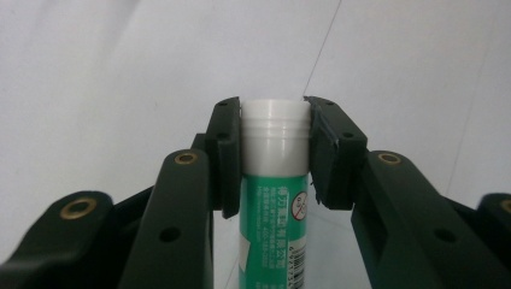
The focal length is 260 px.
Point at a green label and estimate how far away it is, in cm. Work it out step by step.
Location: (274, 195)
Edges: (241, 232), (305, 232)
Apparent size = 305 - 241 = 64 px
True size ≈ 2.5 cm
Depth = focal length × true size / apparent size = 260 × 2.5 / 64 = 10.2 cm
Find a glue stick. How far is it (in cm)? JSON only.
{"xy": [275, 119], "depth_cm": 9.6}
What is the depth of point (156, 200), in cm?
6.2
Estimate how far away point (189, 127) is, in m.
0.163
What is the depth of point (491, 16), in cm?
15.8
